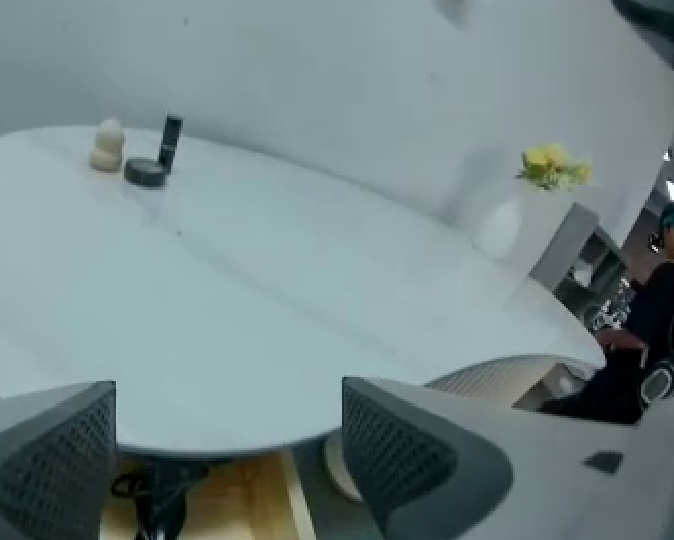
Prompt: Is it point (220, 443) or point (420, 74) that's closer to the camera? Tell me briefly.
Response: Point (220, 443) is in front.

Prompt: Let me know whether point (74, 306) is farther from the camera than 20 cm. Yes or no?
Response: no

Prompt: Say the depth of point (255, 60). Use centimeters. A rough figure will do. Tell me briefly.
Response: Maybe 50 cm.

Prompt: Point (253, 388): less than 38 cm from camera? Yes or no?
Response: yes

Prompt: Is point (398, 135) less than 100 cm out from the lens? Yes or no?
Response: yes

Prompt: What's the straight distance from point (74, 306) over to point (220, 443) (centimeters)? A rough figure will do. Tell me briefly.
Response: About 11 cm.

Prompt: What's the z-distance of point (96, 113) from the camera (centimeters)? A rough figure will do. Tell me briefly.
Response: About 43 cm from the camera.

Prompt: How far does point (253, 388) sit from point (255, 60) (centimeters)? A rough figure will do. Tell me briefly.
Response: ~59 cm

